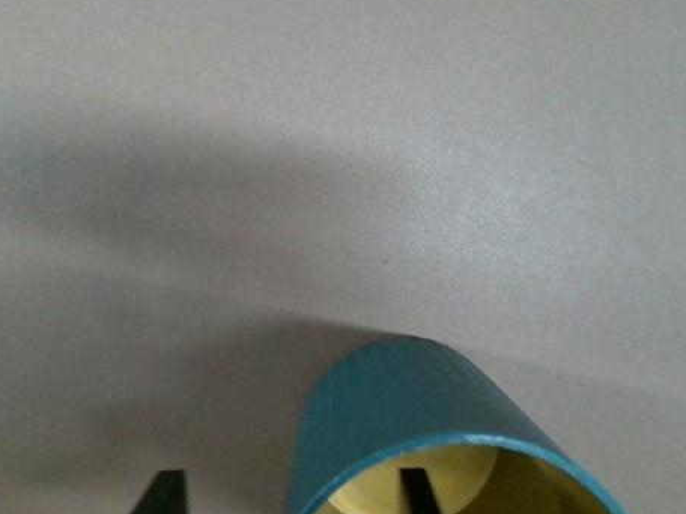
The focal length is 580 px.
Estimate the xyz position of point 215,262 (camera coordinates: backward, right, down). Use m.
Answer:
(-0.204, -0.045, 0.002)

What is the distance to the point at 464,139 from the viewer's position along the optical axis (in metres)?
0.202

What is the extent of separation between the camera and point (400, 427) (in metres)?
0.125

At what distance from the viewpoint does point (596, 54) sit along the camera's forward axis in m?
0.201

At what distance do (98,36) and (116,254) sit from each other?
0.073m

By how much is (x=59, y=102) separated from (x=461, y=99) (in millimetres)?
136

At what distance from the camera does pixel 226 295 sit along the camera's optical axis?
0.673 ft

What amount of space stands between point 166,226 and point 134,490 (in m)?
0.100

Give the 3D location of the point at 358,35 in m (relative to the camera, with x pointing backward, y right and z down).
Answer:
(-0.198, 0.005, -0.074)

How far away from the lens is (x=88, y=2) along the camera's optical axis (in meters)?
0.194

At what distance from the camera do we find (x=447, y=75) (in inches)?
7.87

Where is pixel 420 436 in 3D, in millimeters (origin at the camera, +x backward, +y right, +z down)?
(-118, 16, 37)

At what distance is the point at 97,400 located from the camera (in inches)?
8.18

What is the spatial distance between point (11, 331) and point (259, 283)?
91mm

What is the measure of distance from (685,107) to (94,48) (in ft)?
0.664

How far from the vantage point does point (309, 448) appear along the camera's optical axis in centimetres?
14.7

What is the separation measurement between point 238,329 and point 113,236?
5.4 cm

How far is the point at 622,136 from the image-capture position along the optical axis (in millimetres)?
204
